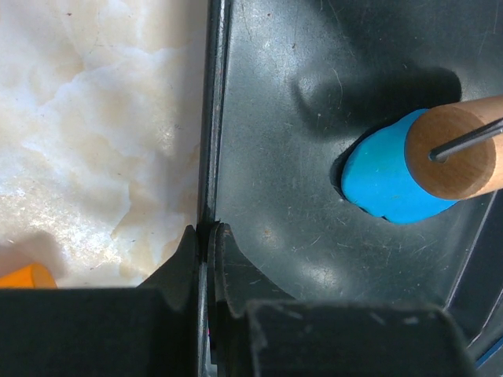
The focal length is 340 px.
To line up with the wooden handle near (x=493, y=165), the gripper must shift right.
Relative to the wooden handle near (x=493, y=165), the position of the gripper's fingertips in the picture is lower.
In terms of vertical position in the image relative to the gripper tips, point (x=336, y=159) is further up.
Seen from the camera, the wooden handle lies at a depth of 12 cm.
